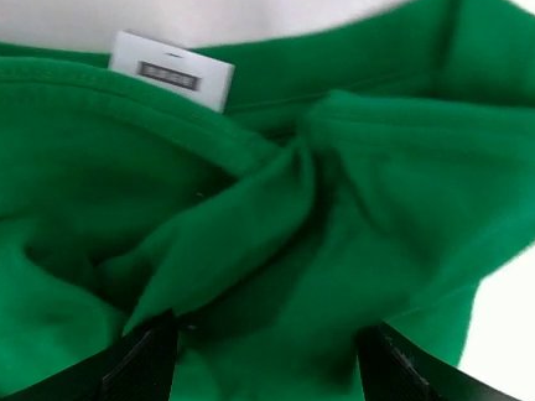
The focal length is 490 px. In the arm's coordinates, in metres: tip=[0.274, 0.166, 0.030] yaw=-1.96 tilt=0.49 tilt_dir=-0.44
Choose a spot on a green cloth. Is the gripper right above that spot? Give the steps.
Green cloth: pixel (63, 203)
Going straight down, the gripper lands at: (264, 324)
Gap right in the image ≈ -0.052 m
Gap up in the image ≈ 0.040 m
Image right, in the arm's axes = (cos(yaw), sin(yaw)) = (cos(-1.96), sin(-1.96)) = (-0.379, -0.925)
Image up, in the arm's axes = (-sin(yaw), cos(yaw)) = (0.925, -0.379)
Move = gap right · image right + gap up · image up = -0.052 · (-0.379, -0.925) + 0.040 · (0.925, -0.379) = (0.057, 0.033) m
New position = tip + move = (0.274, 0.166) + (0.057, 0.033) = (0.331, 0.199) m
Length of the move = √(0.057² + 0.033²) = 0.066 m
Lined up (within 0.02 m)? 0.066 ≥ 0.02, so no
